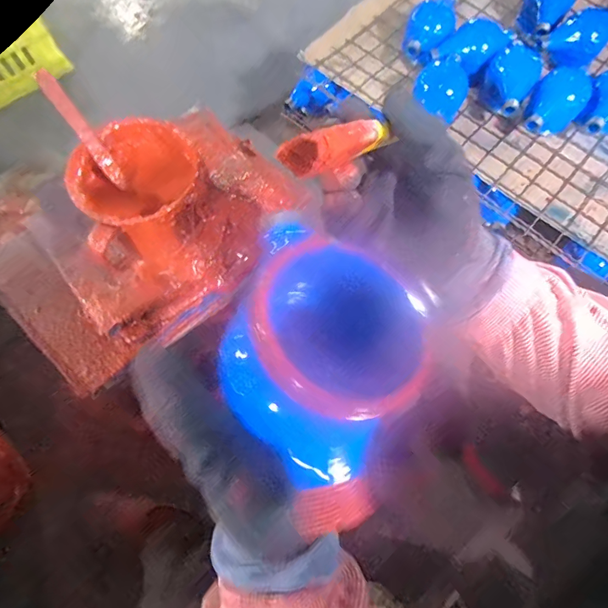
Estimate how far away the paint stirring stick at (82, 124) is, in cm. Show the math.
Opposite edges: (38, 70), (126, 189)
True size: about 16.0 cm
Size in the image = sqrt((126 - 38)^2 + (189 - 70)^2) = 148 px
Focal length: about 400 px
Distance = focal length * true size / size in the image = 400 * 16.0 / 148 = 43.2 cm
